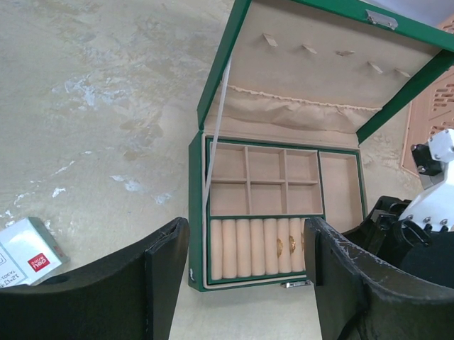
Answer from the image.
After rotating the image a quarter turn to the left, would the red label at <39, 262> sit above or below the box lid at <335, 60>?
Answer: below
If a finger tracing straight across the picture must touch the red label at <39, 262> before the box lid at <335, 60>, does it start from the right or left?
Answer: left
